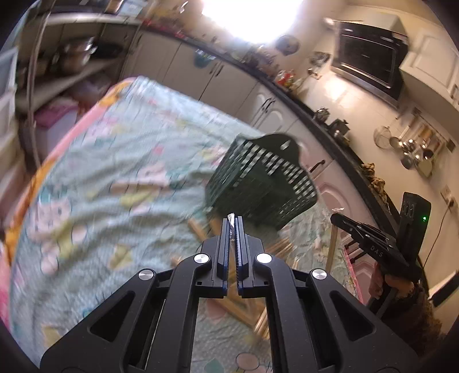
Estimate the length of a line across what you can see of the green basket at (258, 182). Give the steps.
Real size ≈ 16.7 cm
Edges: (253, 222), (277, 133)
Size in the image = sqrt((277 - 253)^2 + (222 - 133)^2) = 92 px
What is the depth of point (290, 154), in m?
0.31
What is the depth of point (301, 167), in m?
0.34
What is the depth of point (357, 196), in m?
0.55
